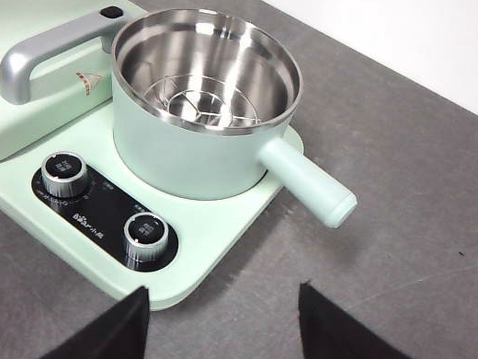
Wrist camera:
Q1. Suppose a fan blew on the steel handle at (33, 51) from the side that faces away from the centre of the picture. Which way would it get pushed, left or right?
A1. right

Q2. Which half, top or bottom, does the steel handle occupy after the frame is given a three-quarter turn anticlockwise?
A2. top

